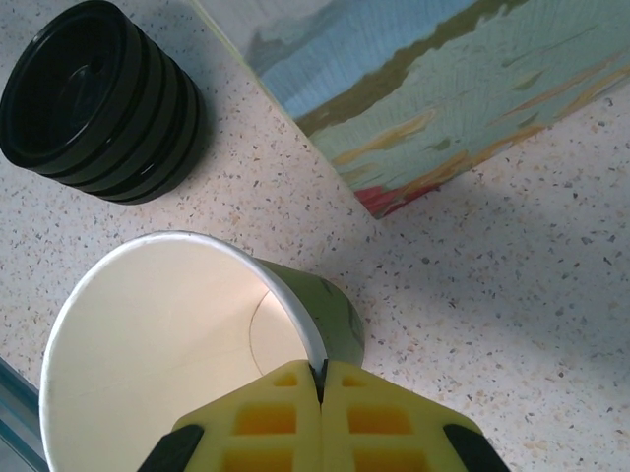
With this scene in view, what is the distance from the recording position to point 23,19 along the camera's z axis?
11.79 inches

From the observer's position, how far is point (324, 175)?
0.213m

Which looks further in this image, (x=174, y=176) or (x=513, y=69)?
(x=174, y=176)

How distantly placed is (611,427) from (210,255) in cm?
18.1

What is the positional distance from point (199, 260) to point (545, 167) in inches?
6.37

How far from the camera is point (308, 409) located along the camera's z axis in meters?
0.068

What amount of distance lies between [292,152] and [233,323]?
10.0 centimetres

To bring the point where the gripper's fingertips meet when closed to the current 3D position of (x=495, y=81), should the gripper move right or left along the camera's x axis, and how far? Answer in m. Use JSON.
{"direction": "right", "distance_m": 0.047}

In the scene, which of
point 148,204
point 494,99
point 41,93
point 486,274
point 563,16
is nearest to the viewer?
point 563,16

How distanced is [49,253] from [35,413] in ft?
0.351

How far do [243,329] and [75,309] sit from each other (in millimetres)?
90

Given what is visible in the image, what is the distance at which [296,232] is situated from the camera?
21.4cm

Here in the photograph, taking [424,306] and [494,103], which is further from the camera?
[424,306]

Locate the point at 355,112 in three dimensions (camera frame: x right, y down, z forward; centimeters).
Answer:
(0.9, -3.1, 9.2)

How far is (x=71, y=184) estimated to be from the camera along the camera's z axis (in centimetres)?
19.2

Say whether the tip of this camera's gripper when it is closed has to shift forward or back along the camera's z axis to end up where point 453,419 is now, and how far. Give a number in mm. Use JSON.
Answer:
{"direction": "back", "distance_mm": 29}

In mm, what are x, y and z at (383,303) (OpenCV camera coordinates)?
(34, 32, 196)

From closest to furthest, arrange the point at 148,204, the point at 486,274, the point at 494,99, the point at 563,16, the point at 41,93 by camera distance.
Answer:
the point at 563,16 < the point at 494,99 < the point at 486,274 < the point at 41,93 < the point at 148,204

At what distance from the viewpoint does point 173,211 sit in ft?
0.783

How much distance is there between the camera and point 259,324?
199 mm

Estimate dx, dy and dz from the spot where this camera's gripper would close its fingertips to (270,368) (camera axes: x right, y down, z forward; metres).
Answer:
(-0.025, 0.032, 0.105)

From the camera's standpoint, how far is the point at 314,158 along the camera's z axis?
21.5 cm

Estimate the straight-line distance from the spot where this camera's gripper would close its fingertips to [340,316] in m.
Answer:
0.060

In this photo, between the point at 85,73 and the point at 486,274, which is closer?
the point at 486,274

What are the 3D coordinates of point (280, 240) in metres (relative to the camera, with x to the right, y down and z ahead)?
(-0.020, 0.000, 0.216)

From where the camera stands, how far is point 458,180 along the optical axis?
0.192 metres

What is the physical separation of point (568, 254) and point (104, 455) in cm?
20.0
